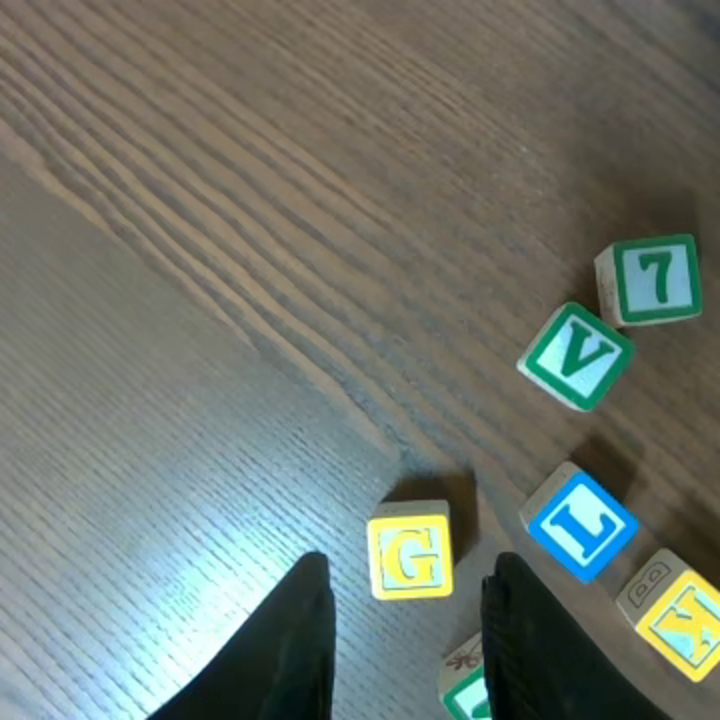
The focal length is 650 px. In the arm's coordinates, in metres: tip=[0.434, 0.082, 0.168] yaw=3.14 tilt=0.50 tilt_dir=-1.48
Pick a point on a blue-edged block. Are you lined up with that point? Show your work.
Blue-edged block: at (583, 527)
Where the gripper would land: (420, 462)
Error right in the picture ≈ 0.060 m
Error up in the picture ≈ -0.019 m
Picture right, in the arm's axes = (cos(yaw), sin(yaw)) = (cos(3.14), sin(3.14)) = (-1.000, 0.002)
Picture up, in the arm's axes = (-sin(yaw), cos(yaw)) = (-0.002, -1.000)
Move = error right × picture right + error up × picture up = 0.060 × (-1.000, 0.002) + (-0.019) × (-0.002, -1.000) = (-0.060, 0.019) m
Target = tip + move = (0.434, 0.082) + (-0.060, 0.019) = (0.374, 0.101) m
Distance to move = √((-0.060)² + 0.019²) = 0.063 m
Lined up (within 0.02 m)? 0.063 ≥ 0.02, so no
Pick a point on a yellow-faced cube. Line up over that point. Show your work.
Yellow-faced cube: at (409, 527)
Where the gripper would land: (420, 462)
Error right in the picture ≈ -0.003 m
Error up in the picture ≈ -0.020 m
Picture right, in the arm's axes = (cos(yaw), sin(yaw)) = (cos(3.14), sin(3.14)) = (-1.000, 0.002)
Picture up, in the arm's axes = (-sin(yaw), cos(yaw)) = (-0.002, -1.000)
Move = error right × picture right + error up × picture up = -0.003 × (-1.000, 0.002) + (-0.020) × (-0.002, -1.000) = (0.003, 0.020) m
Target = tip + move = (0.434, 0.082) + (0.003, 0.020) = (0.437, 0.102) m
Distance to move = √(0.003² + 0.020²) = 0.02022 m
Lined up before moving (within 0.02 m)? 0.02022 ≥ 0.02, so no
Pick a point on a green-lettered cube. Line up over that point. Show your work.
Green-lettered cube: at (579, 357)
Where the gripper would land: (420, 462)
Error right in the picture ≈ 0.058 m
Error up in the picture ≈ 0.042 m
Picture right, in the arm's axes = (cos(yaw), sin(yaw)) = (cos(3.14), sin(3.14)) = (-1.000, 0.002)
Picture up, in the arm's axes = (-sin(yaw), cos(yaw)) = (-0.002, -1.000)
Move = error right × picture right + error up × picture up = 0.058 × (-1.000, 0.002) + 0.042 × (-0.002, -1.000) = (-0.058, -0.042) m
Target = tip + move = (0.434, 0.082) + (-0.058, -0.042) = (0.376, 0.040) m
Distance to move = √((-0.058)² + (-0.042)²) = 0.072 m
Lined up before moving (within 0.02 m)? 0.072 ≥ 0.02, so no
